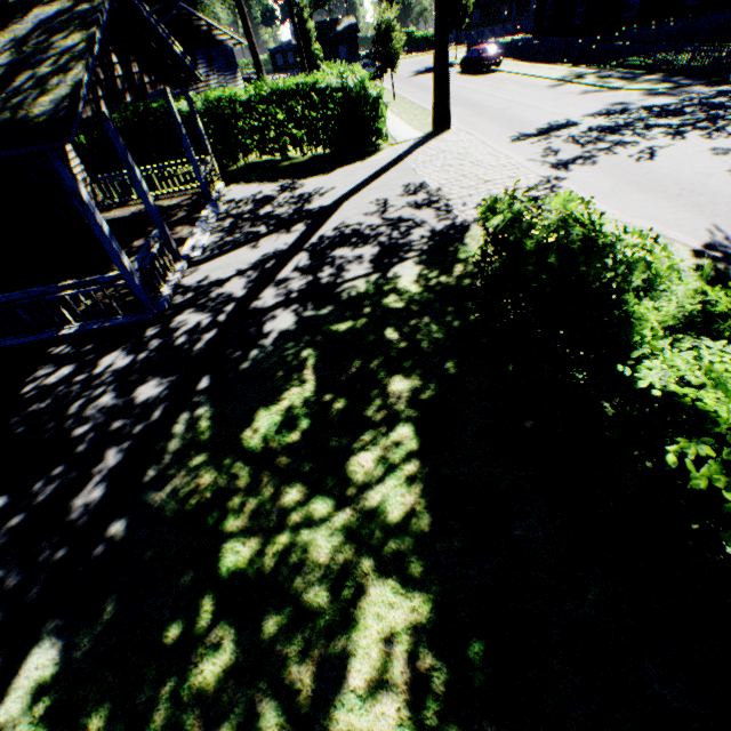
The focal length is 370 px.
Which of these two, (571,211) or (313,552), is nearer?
(313,552)

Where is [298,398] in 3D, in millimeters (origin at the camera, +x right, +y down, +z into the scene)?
(-1067, 520, 5836)

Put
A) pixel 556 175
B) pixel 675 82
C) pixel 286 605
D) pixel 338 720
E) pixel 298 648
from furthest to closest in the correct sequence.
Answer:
1. pixel 675 82
2. pixel 556 175
3. pixel 286 605
4. pixel 298 648
5. pixel 338 720

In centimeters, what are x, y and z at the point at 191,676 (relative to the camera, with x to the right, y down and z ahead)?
(-162, 289, 339)

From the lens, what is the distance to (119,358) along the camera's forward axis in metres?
7.32

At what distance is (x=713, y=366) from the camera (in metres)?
2.36

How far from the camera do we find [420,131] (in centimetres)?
1762

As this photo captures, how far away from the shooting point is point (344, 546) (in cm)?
406

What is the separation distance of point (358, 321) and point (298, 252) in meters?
3.78

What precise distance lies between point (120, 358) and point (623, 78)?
28.4 metres

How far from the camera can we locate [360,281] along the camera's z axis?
824cm

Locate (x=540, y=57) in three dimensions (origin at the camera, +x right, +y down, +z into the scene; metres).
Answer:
(14.23, -24.99, 29.67)

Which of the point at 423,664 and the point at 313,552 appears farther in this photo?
the point at 313,552

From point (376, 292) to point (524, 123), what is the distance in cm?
1443

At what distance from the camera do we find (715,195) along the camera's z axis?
8.90 metres

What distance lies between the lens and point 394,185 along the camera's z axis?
12.7 meters

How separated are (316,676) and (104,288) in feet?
26.0

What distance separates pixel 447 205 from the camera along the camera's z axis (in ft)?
35.3

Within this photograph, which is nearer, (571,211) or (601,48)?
(571,211)

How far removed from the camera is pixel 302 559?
4.02 metres

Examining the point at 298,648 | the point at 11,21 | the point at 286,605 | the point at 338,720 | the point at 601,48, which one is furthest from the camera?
the point at 601,48

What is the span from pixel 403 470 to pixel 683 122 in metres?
17.6

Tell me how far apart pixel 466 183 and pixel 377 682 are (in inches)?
496
